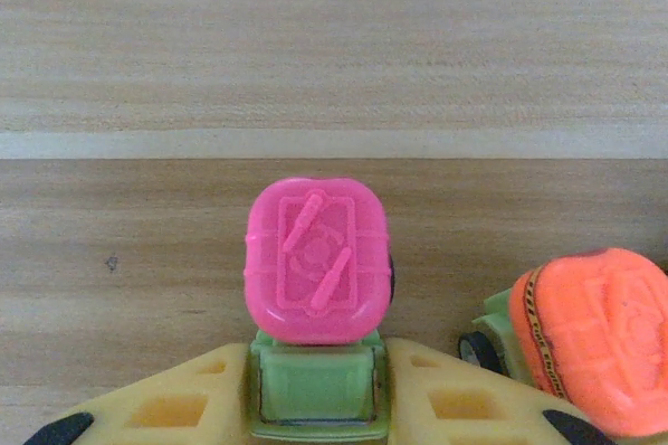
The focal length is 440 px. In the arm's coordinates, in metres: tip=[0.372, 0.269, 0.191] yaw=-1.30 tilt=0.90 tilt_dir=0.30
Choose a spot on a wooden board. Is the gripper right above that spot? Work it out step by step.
Wooden board: pixel (122, 211)
Going straight down, the gripper lands at: (317, 364)
Error right in the image ≈ -0.052 m
Error up in the image ≈ 0.041 m
Image right, in the arm's axes = (cos(yaw), sin(yaw)) = (cos(-1.30), sin(-1.30)) = (0.267, -0.964)
Image up, in the arm's axes = (-sin(yaw), cos(yaw)) = (0.964, 0.267)
Move = error right · image right + error up · image up = -0.052 · (0.267, -0.964) + 0.041 · (0.964, 0.267) = (0.026, 0.061) m
Target = tip + move = (0.372, 0.269) + (0.026, 0.061) = (0.398, 0.330) m
Length of the move = √(0.026² + 0.061²) = 0.066 m
Lined up (within 0.02 m)? 0.066 ≥ 0.02, so no
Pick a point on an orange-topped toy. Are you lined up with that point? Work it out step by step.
Orange-topped toy: pixel (595, 339)
Going straight down, the gripper lands at: (317, 364)
Error right in the image ≈ 0.046 m
Error up in the image ≈ 0.000 m
Image right, in the arm's axes = (cos(yaw), sin(yaw)) = (cos(-1.30), sin(-1.30)) = (0.267, -0.964)
Image up, in the arm's axes = (-sin(yaw), cos(yaw)) = (0.964, 0.267)
Move = error right · image right + error up · image up = 0.046 · (0.267, -0.964) + 0.000 · (0.964, 0.267) = (0.012, -0.044) m
Target = tip + move = (0.372, 0.269) + (0.012, -0.044) = (0.384, 0.225) m
Length of the move = √(0.012² + (-0.044)²) = 0.046 m
Lined up (within 0.02 m)? 0.046 ≥ 0.02, so no
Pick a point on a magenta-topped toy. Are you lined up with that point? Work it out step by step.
Magenta-topped toy: pixel (318, 259)
Going straight down, the gripper lands at: (317, 364)
Error right in the image ≈ 0.002 m
Error up in the image ≈ 0.014 m
Image right, in the arm's axes = (cos(yaw), sin(yaw)) = (cos(-1.30), sin(-1.30)) = (0.267, -0.964)
Image up, in the arm's axes = (-sin(yaw), cos(yaw)) = (0.964, 0.267)
Move = error right · image right + error up · image up = 0.002 · (0.267, -0.964) + 0.014 · (0.964, 0.267) = (0.014, 0.002) m
Target = tip + move = (0.372, 0.269) + (0.014, 0.002) = (0.386, 0.271) m
Length of the move = √(0.014² + 0.002²) = 0.014 m
Lined up (within 0.02 m)? 0.014 < 0.02, so yes
